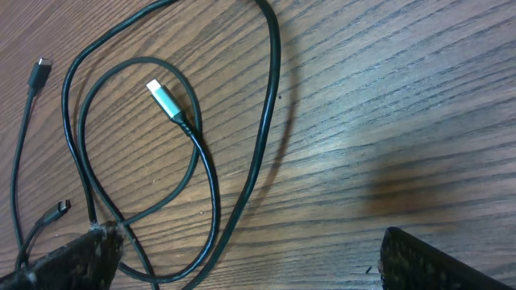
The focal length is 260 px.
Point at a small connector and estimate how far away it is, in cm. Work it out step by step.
Location: (42, 68)
Opposite edges: (34, 89), (45, 59)
Apparent size = √((45 − 34)² + (89 − 59)²) = 32 px
Physical size ≈ 3.0 cm
Distance = focal length × physical size / apparent size = 260 × 3.0 / 32 = 24.4 cm
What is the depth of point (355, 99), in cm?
13.7
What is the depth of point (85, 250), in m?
0.075
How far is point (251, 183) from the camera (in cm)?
15.3
